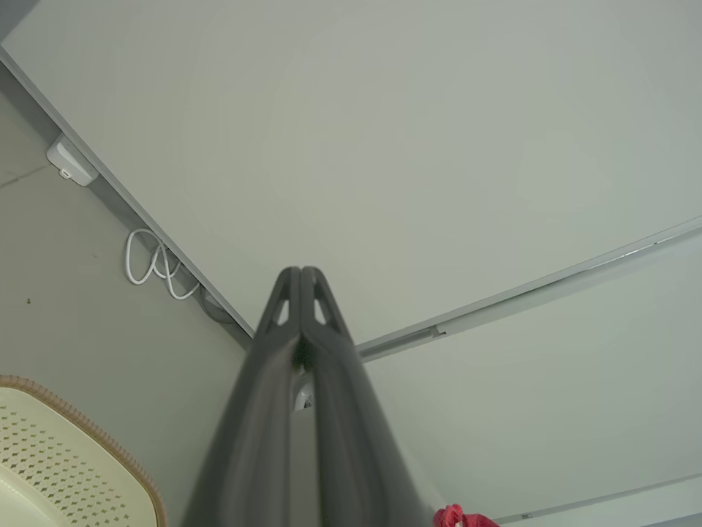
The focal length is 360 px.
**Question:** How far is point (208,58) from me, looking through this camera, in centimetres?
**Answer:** around 56.8 centimetres

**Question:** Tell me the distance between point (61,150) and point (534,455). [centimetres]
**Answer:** around 157.9 centimetres

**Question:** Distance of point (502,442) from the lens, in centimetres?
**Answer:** around 120.8 centimetres

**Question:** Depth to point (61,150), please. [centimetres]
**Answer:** around 62.6 centimetres

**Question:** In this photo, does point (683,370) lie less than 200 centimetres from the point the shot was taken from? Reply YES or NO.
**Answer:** YES

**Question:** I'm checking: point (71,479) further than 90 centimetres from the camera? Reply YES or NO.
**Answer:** NO

